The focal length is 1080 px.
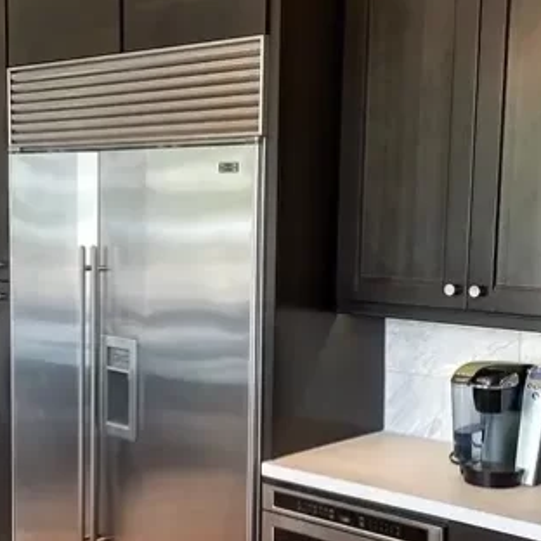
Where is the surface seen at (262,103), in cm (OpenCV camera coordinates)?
(-2, -44, 289)

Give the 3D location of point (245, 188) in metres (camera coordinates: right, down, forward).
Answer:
(-0.07, -0.22, 2.92)

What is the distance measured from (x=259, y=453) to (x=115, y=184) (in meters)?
0.94

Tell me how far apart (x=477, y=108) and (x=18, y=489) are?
2011 millimetres

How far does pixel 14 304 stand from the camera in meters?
3.61

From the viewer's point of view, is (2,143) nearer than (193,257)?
No

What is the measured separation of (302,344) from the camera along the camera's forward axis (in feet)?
9.88

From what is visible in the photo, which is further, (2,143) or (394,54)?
(2,143)

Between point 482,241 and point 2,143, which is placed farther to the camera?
point 2,143

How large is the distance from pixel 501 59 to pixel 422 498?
3.65 ft

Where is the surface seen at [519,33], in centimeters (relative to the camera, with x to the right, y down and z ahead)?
(61, -58, 272)

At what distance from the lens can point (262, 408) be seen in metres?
2.93

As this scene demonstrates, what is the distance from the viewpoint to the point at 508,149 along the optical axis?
275cm

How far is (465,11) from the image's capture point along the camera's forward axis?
110 inches

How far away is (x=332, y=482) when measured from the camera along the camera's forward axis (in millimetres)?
2801

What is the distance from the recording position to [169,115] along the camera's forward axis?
3.11m

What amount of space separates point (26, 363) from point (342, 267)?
1186 millimetres

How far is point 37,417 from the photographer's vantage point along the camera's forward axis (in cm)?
357

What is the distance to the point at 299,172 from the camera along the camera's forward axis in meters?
2.95

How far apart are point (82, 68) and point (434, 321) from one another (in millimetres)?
1357

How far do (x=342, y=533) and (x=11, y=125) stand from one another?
5.88 feet
